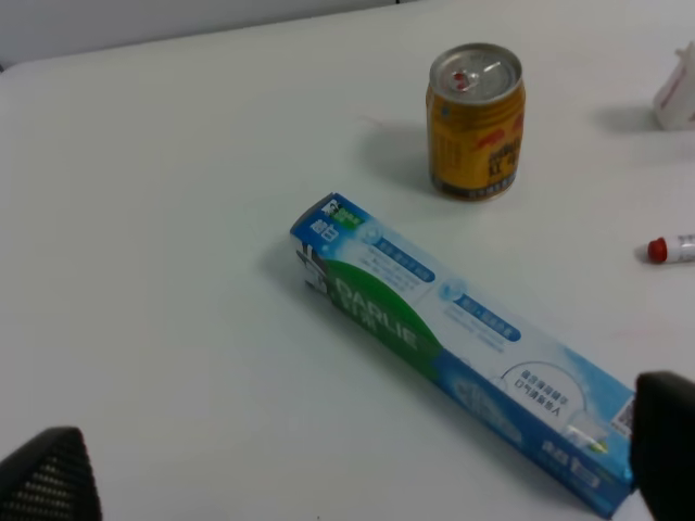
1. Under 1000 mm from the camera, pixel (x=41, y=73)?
Yes
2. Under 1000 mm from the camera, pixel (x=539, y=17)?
Yes
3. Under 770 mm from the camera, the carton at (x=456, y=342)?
Yes
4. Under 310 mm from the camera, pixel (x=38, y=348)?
No
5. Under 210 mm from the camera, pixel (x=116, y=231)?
No
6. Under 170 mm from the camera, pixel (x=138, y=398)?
No
